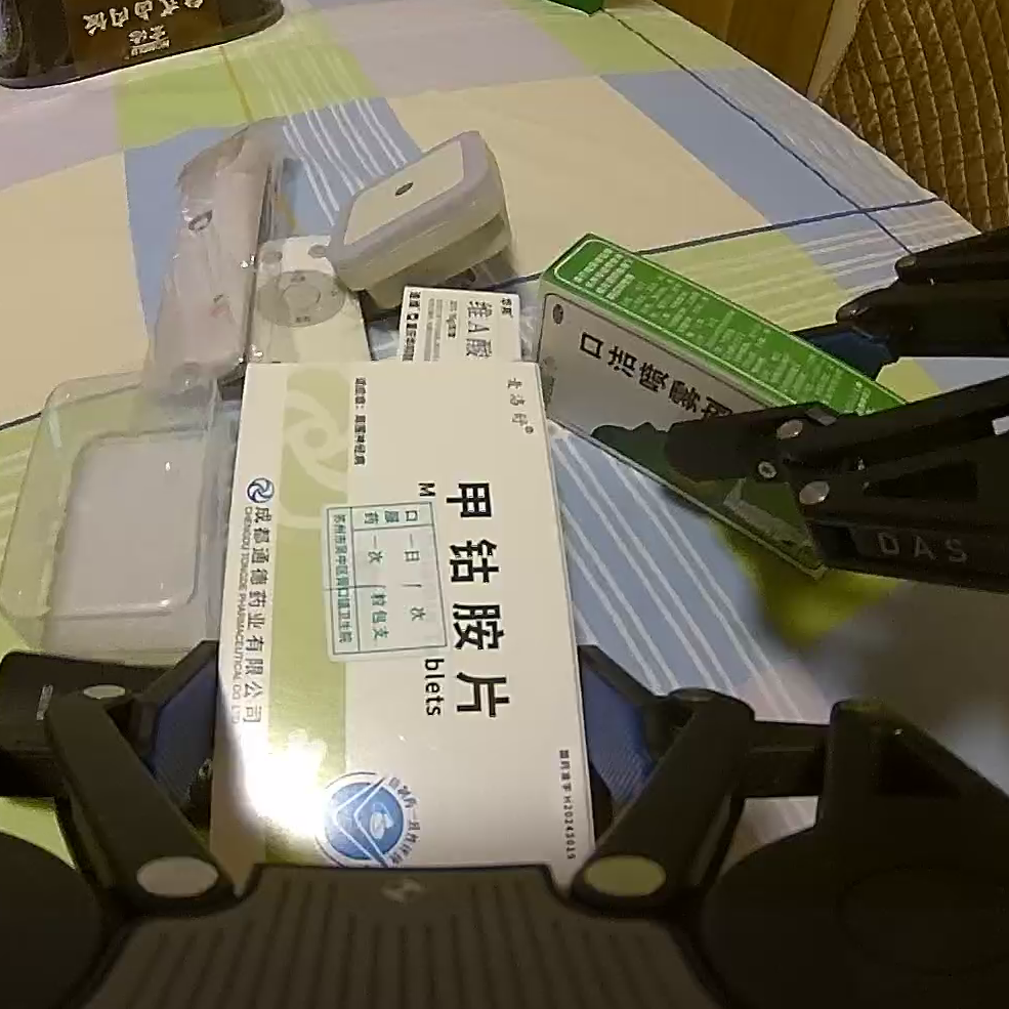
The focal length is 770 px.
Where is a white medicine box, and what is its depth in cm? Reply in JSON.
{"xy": [401, 588], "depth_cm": 14.7}
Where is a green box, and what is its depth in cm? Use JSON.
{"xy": [687, 352], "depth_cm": 19.4}
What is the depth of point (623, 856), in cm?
6.3
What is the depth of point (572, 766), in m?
0.129
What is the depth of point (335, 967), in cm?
5.0
